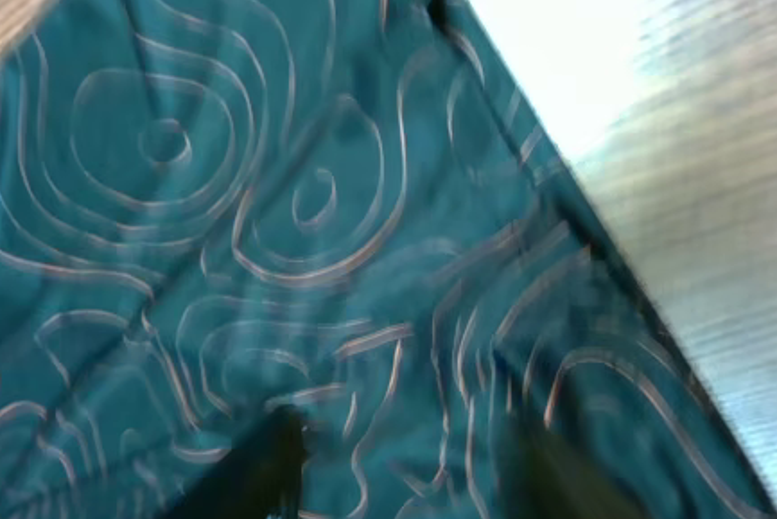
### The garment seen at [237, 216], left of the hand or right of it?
left

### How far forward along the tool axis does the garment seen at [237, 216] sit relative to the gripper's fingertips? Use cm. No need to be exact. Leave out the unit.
16

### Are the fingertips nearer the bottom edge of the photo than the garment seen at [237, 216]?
yes

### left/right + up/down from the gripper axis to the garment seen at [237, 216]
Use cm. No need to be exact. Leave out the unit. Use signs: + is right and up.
-7, -3

